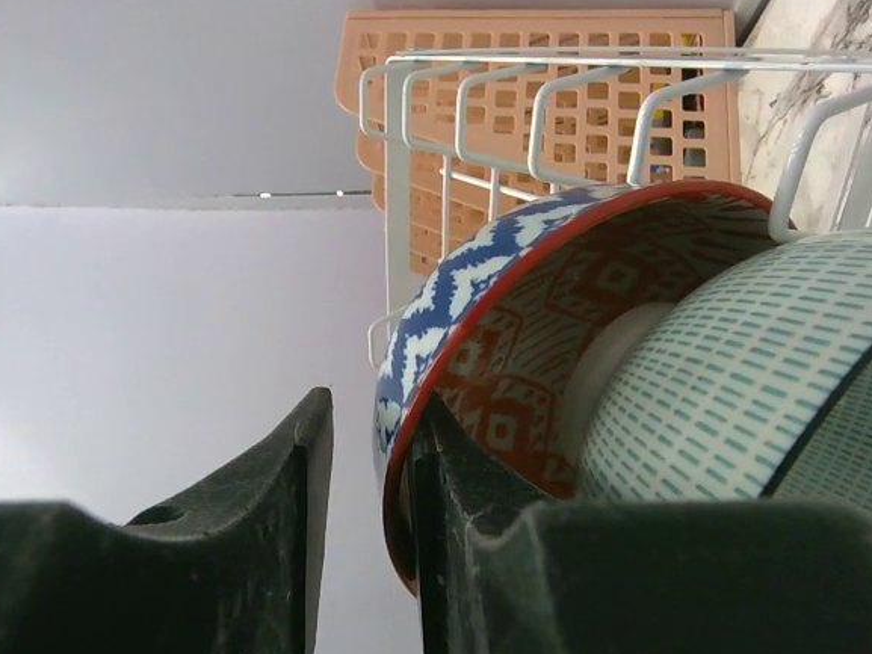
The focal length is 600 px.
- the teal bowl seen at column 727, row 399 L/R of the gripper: right
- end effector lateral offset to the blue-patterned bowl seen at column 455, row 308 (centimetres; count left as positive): -1.8
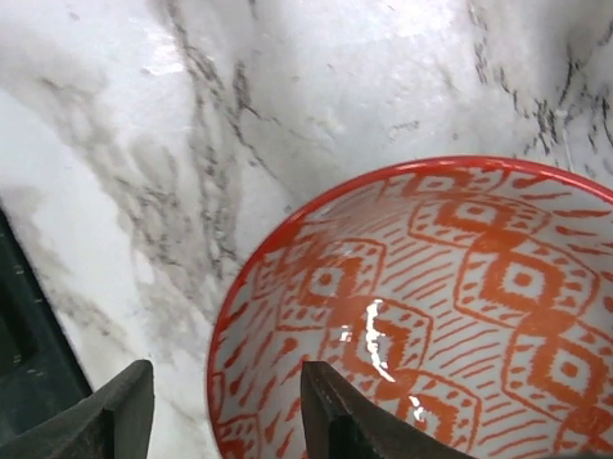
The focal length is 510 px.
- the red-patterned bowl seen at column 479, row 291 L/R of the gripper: right
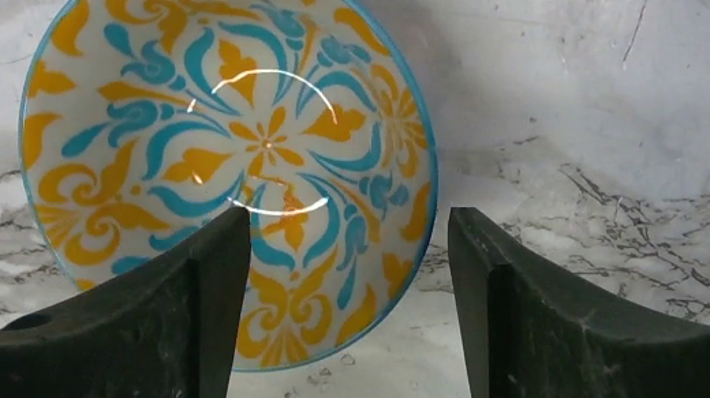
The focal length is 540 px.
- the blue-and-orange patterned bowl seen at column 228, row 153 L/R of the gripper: left
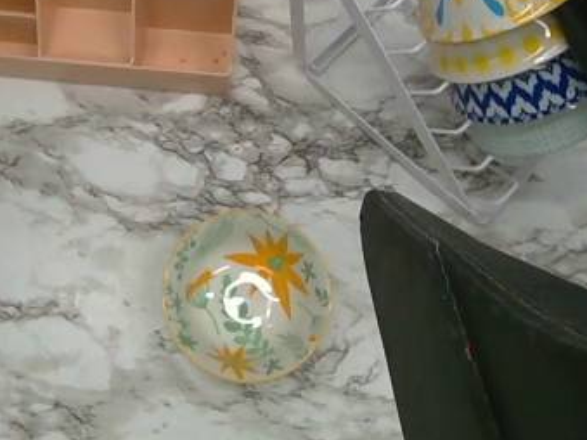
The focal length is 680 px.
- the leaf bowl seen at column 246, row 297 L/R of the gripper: right
